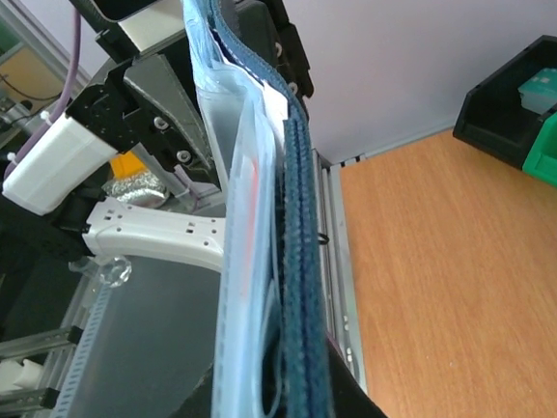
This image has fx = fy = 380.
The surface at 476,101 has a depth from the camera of 54.4 cm.
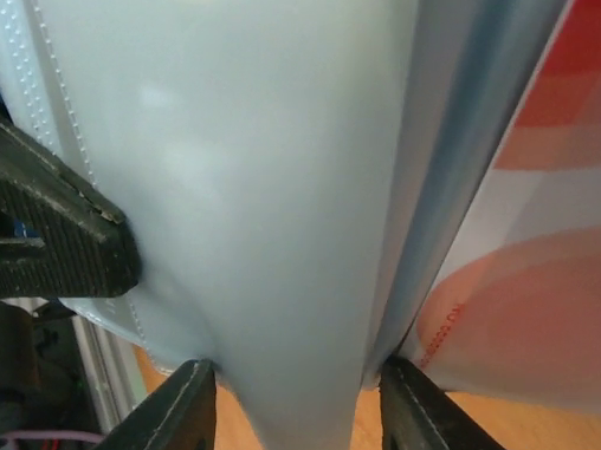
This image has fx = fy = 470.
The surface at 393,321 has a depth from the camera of 8.1 cm.
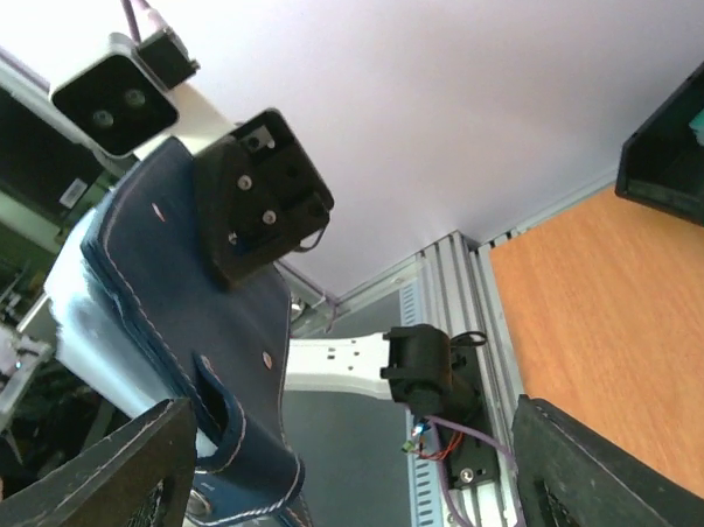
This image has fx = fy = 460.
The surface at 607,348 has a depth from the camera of 51.1 cm.
